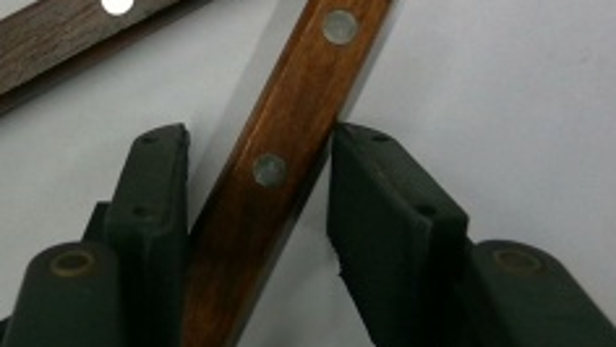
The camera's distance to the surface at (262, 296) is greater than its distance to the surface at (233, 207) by 2.3cm.
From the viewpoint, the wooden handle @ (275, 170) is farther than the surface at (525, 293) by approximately 2.4cm.
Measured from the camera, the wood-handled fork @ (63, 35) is 9.7cm away.
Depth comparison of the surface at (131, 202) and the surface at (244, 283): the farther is the surface at (244, 283).
